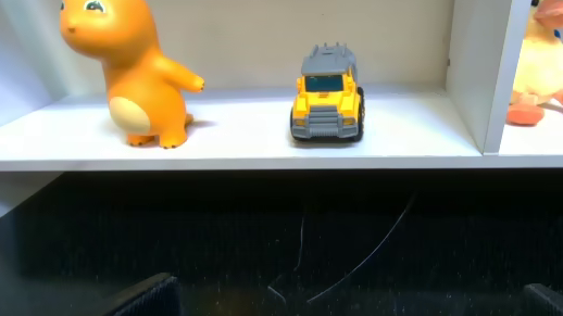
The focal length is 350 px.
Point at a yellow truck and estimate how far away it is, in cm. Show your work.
Position in the image: (328, 111)
Opposite edges: (327, 46), (327, 137)
Size in pixels = 137 − 46 = 91 px
True size ≈ 7.9 cm
Depth = focal length × true size ÷ size in pixels = 350 × 7.9 ÷ 91 = 30.4 cm
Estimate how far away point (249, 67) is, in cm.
46.4
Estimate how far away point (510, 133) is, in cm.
30.9
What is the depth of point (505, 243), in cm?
32.7
